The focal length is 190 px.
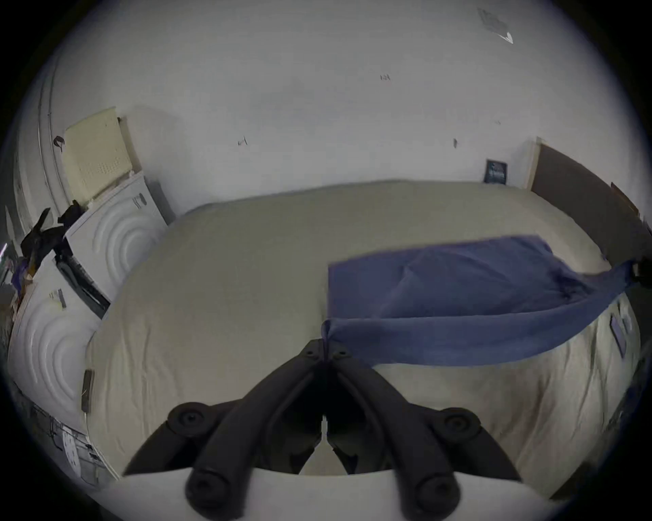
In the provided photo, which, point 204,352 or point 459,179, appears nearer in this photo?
point 204,352

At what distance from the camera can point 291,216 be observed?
24.37 inches

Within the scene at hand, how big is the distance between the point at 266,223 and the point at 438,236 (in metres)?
0.517

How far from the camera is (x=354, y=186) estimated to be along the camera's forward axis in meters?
0.766

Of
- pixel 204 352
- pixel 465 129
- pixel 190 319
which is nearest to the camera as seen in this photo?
pixel 204 352

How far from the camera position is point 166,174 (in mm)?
779

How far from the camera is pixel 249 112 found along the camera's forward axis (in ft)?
2.038

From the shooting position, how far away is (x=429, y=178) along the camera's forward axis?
0.784m

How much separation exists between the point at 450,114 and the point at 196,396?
121.0 centimetres

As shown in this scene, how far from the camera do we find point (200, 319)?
34.1cm

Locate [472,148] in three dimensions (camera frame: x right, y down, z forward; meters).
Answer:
(0.705, -0.548, 0.647)

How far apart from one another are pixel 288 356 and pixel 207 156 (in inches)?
38.30

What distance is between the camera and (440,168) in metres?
0.746

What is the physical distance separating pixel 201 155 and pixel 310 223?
2.391 feet

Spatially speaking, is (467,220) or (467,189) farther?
(467,189)

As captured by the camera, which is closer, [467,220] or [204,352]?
[204,352]

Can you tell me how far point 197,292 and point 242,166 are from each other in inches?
25.98

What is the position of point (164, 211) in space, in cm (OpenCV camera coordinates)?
(-105.1, -32.6, 94.1)

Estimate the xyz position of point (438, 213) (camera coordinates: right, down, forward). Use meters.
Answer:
(0.351, -0.152, 0.528)

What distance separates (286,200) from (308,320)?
1.822 ft

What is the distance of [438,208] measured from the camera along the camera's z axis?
55.1 cm

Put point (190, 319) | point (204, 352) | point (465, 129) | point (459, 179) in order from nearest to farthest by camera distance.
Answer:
point (204, 352)
point (190, 319)
point (465, 129)
point (459, 179)

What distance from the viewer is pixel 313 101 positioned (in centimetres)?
59.9
